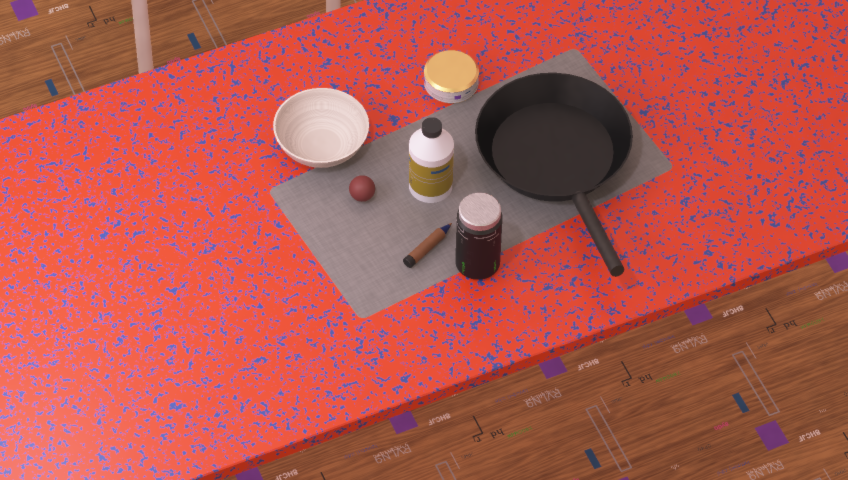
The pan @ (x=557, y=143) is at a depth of 4.6 m.
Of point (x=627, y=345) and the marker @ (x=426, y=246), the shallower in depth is the marker @ (x=426, y=246).
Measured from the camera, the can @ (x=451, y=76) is 4.6 m away.
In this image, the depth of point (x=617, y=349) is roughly 5.4 m.
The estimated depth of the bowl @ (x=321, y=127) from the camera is 4.6 m.
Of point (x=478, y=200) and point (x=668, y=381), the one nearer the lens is point (x=478, y=200).
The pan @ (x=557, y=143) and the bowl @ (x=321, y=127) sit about 0.4 m from each other.
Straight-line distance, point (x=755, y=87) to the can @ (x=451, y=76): 0.5 m.
